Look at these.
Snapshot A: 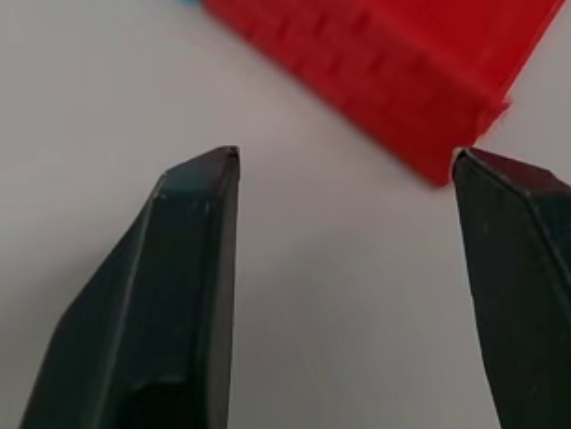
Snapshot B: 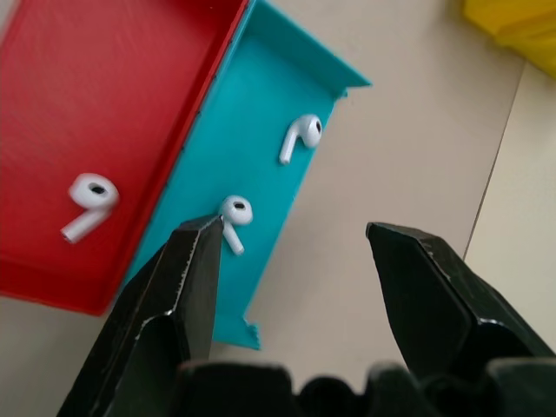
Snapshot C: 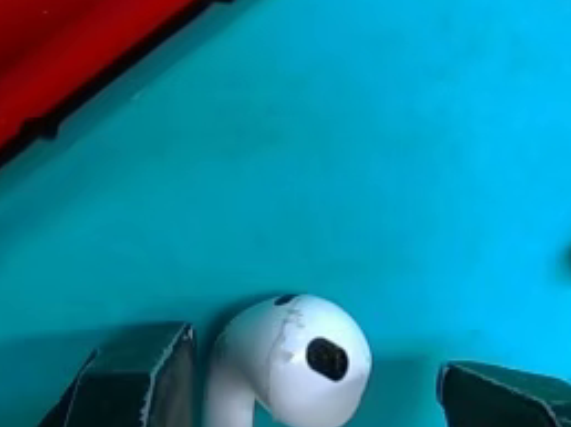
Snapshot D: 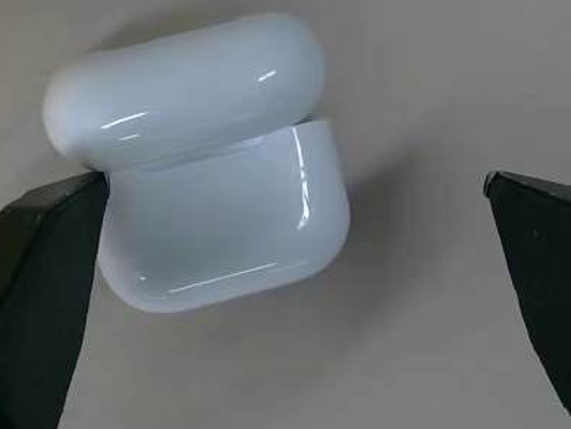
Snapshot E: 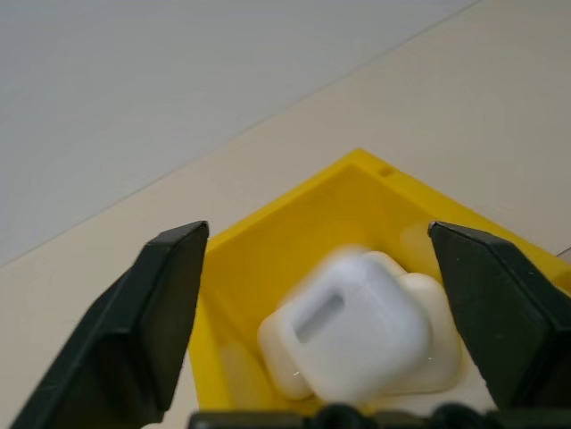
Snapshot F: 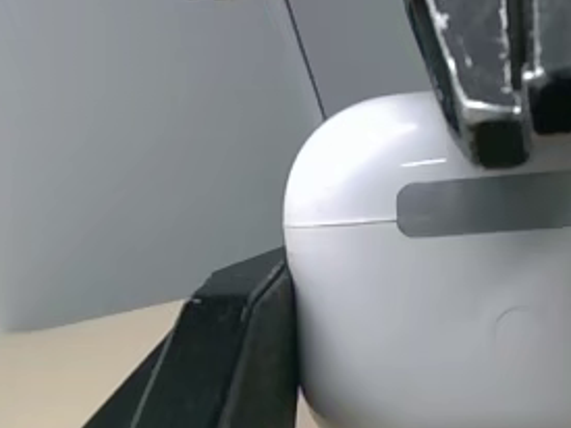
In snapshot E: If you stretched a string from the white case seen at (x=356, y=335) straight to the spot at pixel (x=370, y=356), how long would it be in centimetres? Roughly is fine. 1 cm
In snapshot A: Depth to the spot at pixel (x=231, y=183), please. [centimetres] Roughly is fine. 9 cm
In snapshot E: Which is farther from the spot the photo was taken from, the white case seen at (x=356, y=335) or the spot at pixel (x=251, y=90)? The spot at pixel (x=251, y=90)
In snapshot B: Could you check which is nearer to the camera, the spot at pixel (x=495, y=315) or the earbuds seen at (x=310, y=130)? The spot at pixel (x=495, y=315)
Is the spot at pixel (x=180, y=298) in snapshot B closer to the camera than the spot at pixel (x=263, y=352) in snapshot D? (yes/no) Yes
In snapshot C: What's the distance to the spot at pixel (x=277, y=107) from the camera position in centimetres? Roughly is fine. 9 cm
